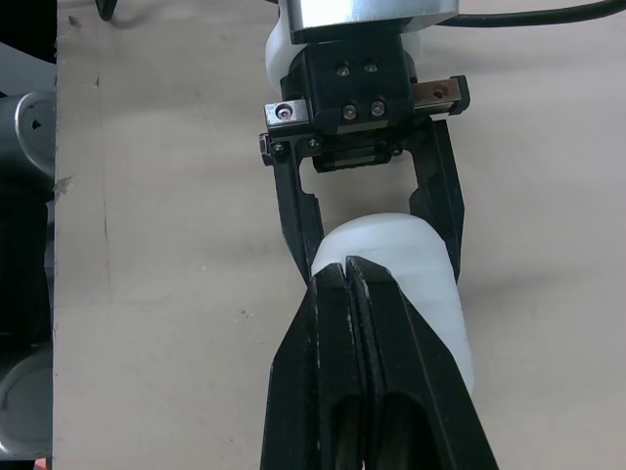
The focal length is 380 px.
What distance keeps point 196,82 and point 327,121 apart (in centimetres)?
14.0

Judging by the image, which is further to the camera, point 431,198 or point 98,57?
point 98,57

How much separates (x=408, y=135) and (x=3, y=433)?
307 millimetres

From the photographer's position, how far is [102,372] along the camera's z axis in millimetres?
198

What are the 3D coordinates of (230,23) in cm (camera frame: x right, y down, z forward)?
(-5.5, -13.7, 24.4)

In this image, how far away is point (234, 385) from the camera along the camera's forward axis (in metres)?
0.198

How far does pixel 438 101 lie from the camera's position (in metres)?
0.140

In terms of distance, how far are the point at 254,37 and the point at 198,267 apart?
0.491ft

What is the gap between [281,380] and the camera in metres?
0.061

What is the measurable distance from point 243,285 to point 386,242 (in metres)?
0.117

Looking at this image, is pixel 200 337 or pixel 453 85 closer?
pixel 453 85

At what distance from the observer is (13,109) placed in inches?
12.33

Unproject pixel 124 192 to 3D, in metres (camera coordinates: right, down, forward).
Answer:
(-0.109, -0.025, 0.218)

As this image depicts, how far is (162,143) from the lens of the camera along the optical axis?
0.738 feet

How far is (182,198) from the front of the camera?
218 mm

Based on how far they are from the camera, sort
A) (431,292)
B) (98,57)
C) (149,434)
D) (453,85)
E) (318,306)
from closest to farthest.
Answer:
(318,306)
(431,292)
(453,85)
(149,434)
(98,57)

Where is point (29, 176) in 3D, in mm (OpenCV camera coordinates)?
(-246, -51, 325)

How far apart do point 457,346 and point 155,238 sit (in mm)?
170

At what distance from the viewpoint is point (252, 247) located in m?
0.213

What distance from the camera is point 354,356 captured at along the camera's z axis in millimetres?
63

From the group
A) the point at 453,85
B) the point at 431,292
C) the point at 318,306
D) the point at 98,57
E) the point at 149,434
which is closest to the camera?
the point at 318,306

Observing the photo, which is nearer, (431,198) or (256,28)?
(431,198)

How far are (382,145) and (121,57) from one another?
181 millimetres
